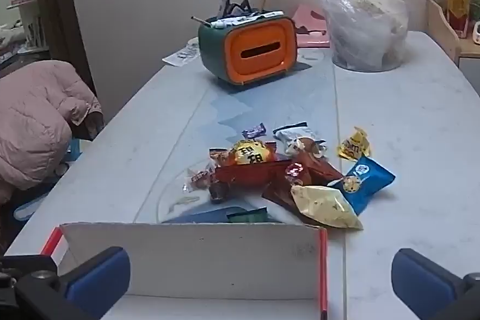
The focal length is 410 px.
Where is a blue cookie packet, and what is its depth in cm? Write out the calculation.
Location: (366, 177)
Edges: (350, 170), (374, 193)
Size in pixels = √((374 − 350)² + (193 − 170)²) = 33 px
True size ≈ 4.6 cm
Depth = focal length × true size / size in pixels = 410 × 4.6 / 33 = 57.2 cm
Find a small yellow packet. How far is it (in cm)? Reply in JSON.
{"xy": [357, 146], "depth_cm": 62.8}
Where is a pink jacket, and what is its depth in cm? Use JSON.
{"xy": [9, 133], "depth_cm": 104.1}
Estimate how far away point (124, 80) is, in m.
1.516
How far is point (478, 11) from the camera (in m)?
1.014
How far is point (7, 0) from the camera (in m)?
3.073
